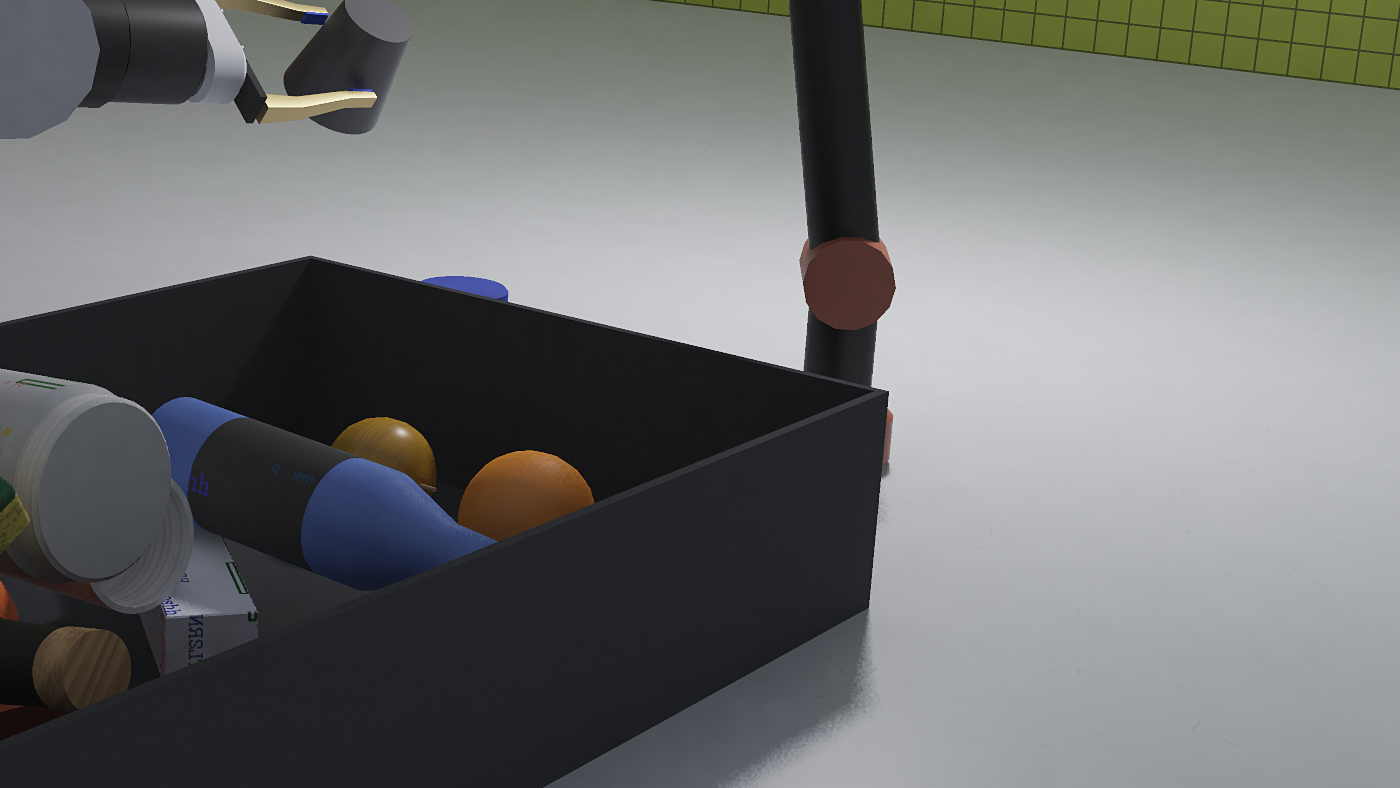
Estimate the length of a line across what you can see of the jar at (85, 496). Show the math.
Actual size ≈ 8.1 cm
Endpoints: (85, 383), (85, 581)
Size in the image = 581 - 383 = 198 px
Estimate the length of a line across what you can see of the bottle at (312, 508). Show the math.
Actual size ≈ 5.9 cm
Endpoints: (292, 564), (335, 448)
Size in the image = √((335 - 292)² + (564 - 448)²) = 124 px
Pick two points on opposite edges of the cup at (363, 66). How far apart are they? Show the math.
Actual size ≈ 6.2 cm
Endpoints: (308, 44), (394, 78)
Size in the image = √((394 - 308)² + (78 - 44)²) = 92 px
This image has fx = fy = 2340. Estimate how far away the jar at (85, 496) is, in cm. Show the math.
Distance from the camera = focal length × actual size / size in the image = 2340 × 8.1 / 198 = 95.7 cm
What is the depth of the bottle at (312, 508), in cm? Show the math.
Distance from the camera = focal length × actual size / size in the image = 2340 × 5.9 / 124 = 111.3 cm
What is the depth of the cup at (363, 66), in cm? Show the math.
Distance from the camera = focal length × actual size / size in the image = 2340 × 6.2 / 92 = 157.7 cm
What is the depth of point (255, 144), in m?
2.391
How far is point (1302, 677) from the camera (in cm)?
119.0
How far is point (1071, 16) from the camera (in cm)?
356.0
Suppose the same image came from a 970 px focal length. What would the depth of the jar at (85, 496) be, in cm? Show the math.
Distance from the camera = focal length × actual size / size in the image = 970 × 8.1 / 198 = 39.7 cm
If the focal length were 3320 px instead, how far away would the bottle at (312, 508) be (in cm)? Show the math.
Distance from the camera = focal length × actual size / size in the image = 3320 × 5.9 / 124 = 158.0 cm
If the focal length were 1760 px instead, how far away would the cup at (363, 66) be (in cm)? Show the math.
Distance from the camera = focal length × actual size / size in the image = 1760 × 6.2 / 92 = 118.6 cm
